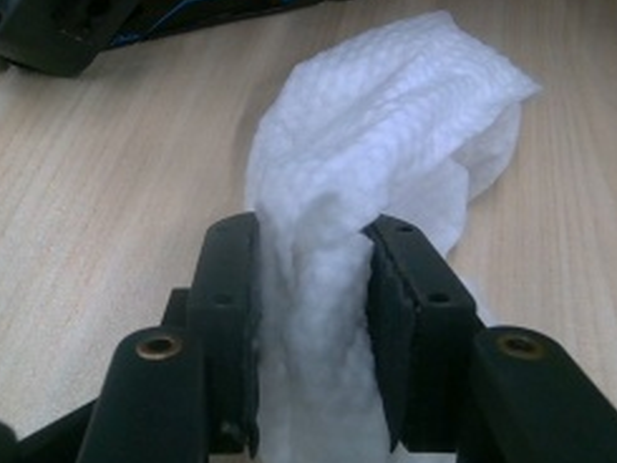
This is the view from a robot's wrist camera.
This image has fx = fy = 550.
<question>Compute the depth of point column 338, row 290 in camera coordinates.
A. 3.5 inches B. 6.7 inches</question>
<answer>A.</answer>
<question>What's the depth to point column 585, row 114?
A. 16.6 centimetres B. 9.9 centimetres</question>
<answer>A.</answer>
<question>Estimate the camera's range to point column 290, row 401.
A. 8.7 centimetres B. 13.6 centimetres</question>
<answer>A.</answer>
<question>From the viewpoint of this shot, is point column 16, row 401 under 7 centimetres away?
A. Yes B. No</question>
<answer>B.</answer>
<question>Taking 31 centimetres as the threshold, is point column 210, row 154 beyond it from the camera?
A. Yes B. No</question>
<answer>B.</answer>
